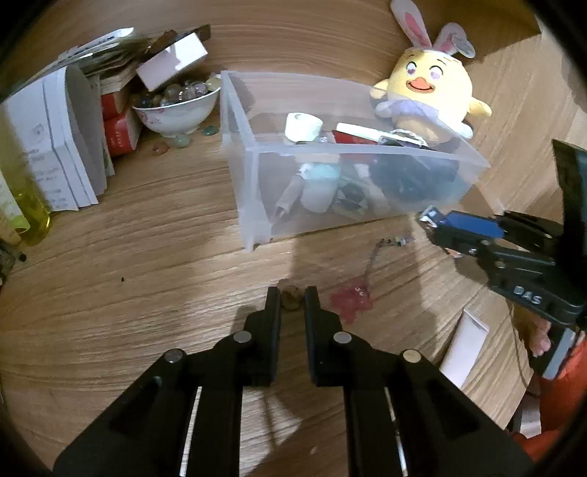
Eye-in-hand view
Question: please estimate depth for the point at column 382, row 66
Roughly is fine. Tell me briefly.
Answer: About 0.31 m from the camera.

Question: Between the point at column 412, row 239 and the point at column 241, row 298, which is nearer the lens? Tell me briefly.
Answer: Closer: the point at column 241, row 298

Question: What's the distance to the point at column 281, row 231 from the camera position? Roughly is fine. Tell me briefly.
Answer: About 0.15 m.

Question: Which is nearer to the camera, would you say: the point at column 239, row 284 or the point at column 456, row 280? Tell me briefly.
Answer: The point at column 239, row 284 is nearer the lens.

Question: How much distance lies between the point at column 382, row 66 and the point at column 456, row 280, point to point? Roughly is fine. Tell me briefly.
Answer: I'd say 0.39 m.

Question: Please tell me the depth of the point at column 365, row 331 as seen from the camera. Roughly is fine. Tell me briefly.
Answer: The point at column 365, row 331 sits about 0.13 m away.

Question: Can you estimate how far the point at column 281, row 231 is from the point at column 239, row 284? Roughly is fine. Tell me briefly.
Answer: The distance is about 0.04 m.

